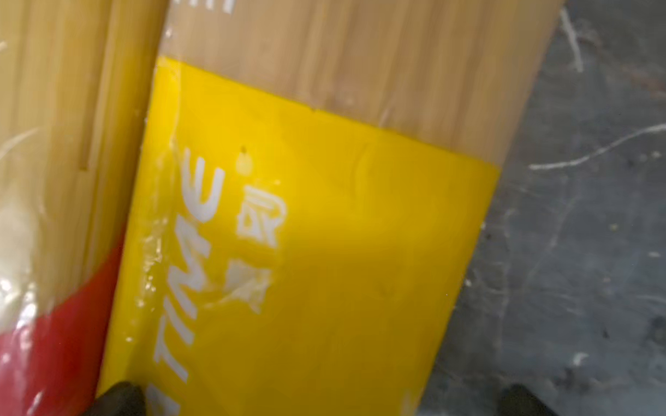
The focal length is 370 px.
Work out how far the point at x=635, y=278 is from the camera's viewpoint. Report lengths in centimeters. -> 9.3 cm
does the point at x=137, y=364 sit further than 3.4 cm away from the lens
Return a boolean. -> true
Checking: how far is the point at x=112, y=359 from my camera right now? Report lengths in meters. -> 0.087 m
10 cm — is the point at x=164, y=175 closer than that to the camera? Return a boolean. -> true
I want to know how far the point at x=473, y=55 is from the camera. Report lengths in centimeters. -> 6.7 cm
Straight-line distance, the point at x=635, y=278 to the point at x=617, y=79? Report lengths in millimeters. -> 45 mm
